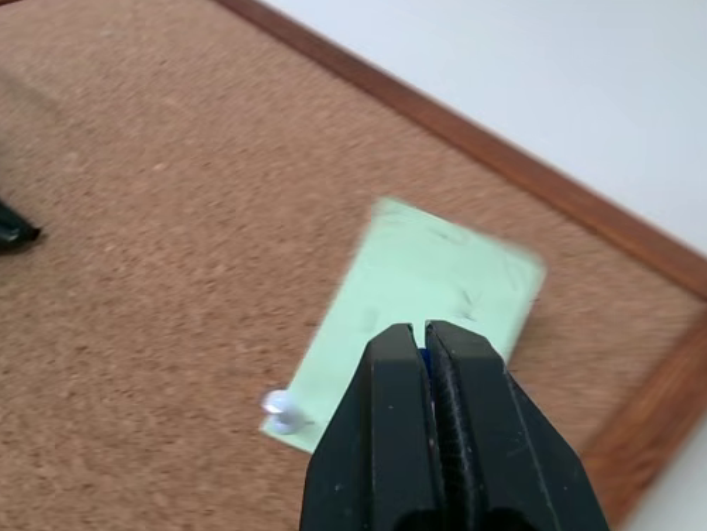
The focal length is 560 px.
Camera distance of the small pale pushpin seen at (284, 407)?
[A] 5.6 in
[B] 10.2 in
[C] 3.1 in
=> A
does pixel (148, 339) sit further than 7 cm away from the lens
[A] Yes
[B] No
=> A
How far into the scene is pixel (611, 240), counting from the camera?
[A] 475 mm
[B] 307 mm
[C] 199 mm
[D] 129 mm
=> C
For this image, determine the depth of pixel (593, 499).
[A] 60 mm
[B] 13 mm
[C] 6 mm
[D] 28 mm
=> A
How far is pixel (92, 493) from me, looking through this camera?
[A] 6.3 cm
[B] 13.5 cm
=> B
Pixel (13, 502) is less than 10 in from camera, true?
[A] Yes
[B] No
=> A
